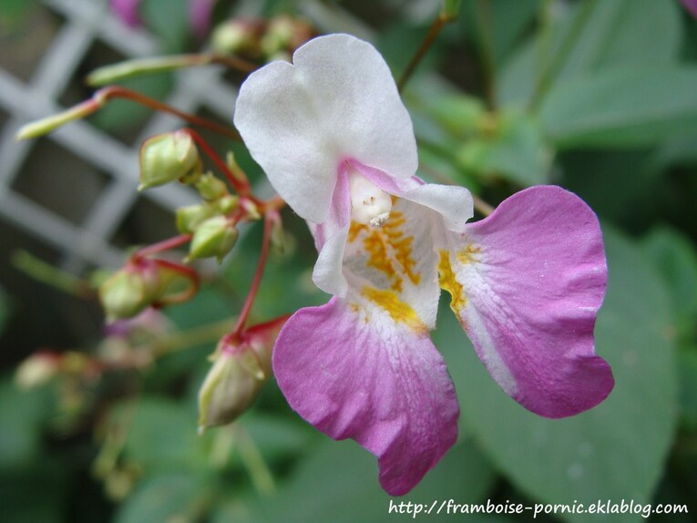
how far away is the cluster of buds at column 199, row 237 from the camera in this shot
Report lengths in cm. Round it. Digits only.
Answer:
8
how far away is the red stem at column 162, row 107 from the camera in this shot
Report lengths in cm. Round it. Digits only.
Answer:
9
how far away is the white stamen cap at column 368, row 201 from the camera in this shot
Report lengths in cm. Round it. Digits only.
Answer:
8
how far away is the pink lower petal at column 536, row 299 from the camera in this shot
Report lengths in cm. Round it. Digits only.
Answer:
8
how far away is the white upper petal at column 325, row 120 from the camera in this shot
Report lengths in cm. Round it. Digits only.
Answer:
8
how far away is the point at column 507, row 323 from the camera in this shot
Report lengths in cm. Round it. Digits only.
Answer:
8
